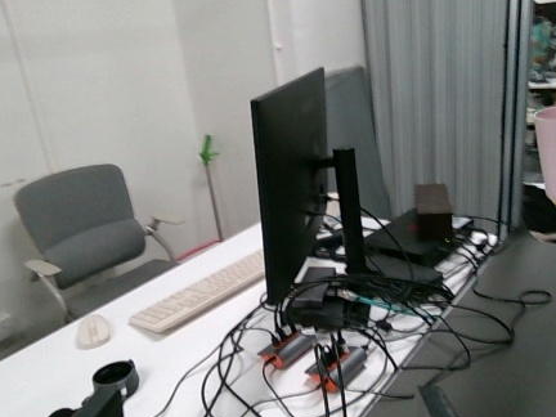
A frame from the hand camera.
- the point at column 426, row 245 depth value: 1.1 meters
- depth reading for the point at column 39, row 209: 1.9 meters
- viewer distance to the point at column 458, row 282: 1.0 meters
